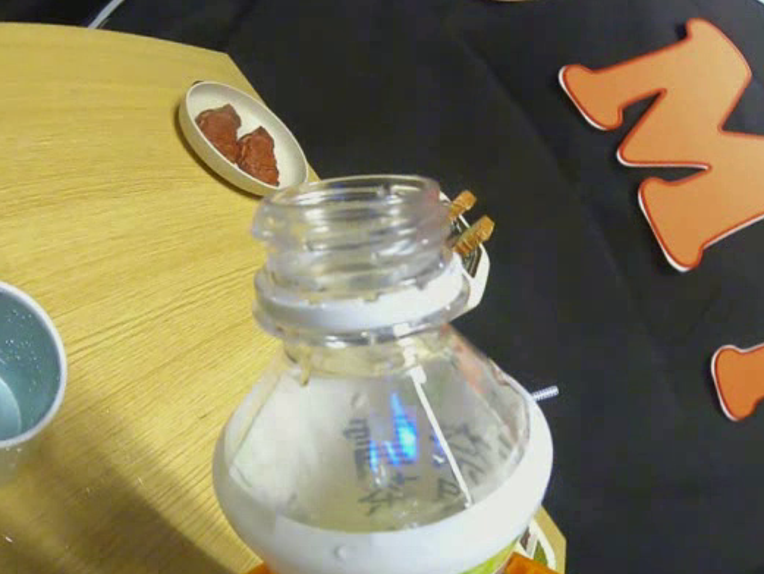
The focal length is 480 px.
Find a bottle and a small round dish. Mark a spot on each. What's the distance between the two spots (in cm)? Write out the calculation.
Bottle: at (383, 447), depth ~ 7.2 cm
Small round dish: at (207, 94), depth ~ 52.8 cm
Offset across the image ~ 50.2 cm
Depth offset = 52.8 - 7.2 = 45.6 cm
Straight-line distance = sqrt(offset across the image**2 + depth offset**2) = sqrt(50.2**2 + 45.6**2) = 67.8 cm
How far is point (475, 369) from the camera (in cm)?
8.2
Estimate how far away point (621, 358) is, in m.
0.66
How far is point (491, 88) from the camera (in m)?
0.57
